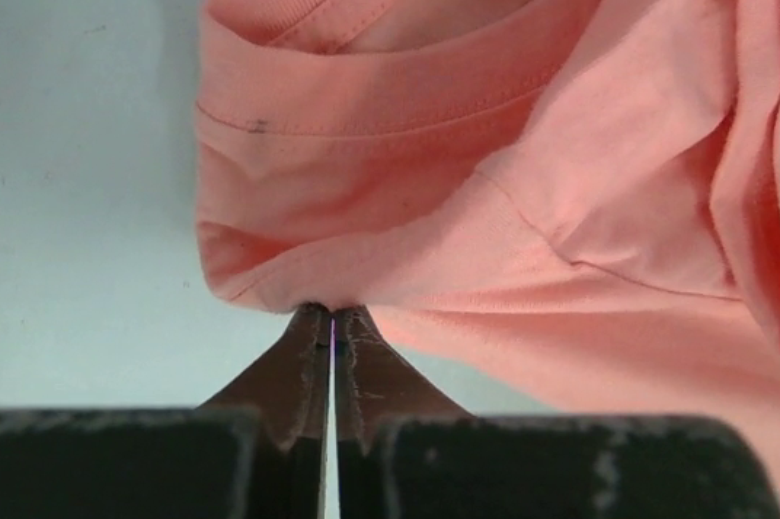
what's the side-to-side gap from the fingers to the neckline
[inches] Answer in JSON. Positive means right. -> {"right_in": 0.1}
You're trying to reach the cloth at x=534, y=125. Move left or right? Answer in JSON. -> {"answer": "right"}
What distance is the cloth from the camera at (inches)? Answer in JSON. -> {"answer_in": 5.5}
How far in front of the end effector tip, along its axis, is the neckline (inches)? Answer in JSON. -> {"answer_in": 1.8}
